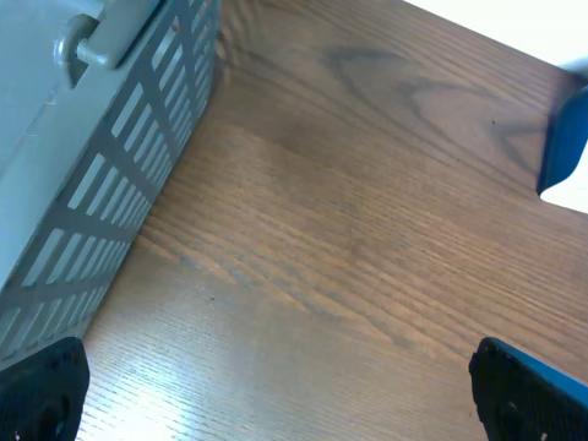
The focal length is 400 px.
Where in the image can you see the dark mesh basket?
[54, 184]

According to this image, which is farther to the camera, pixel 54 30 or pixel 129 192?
pixel 54 30

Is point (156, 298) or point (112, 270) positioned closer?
point (112, 270)

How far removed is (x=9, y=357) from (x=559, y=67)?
564mm

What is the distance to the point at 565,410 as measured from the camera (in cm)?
6.5

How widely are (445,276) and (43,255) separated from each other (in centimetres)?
35.6

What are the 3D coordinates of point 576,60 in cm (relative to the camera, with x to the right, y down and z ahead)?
(30.5, -17.3, 44.0)

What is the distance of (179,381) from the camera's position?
35.7 cm

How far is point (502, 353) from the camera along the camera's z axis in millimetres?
84

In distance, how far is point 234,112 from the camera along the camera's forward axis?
1.311 feet

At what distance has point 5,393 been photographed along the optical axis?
0.070 m

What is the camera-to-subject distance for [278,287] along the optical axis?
0.382 metres

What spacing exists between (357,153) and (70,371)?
357mm

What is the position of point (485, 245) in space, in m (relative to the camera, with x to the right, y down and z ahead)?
(0.196, 0.026, 0.416)

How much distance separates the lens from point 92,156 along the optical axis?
0.164 meters

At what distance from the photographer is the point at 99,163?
0.179 metres

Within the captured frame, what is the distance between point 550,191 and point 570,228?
0.053 metres
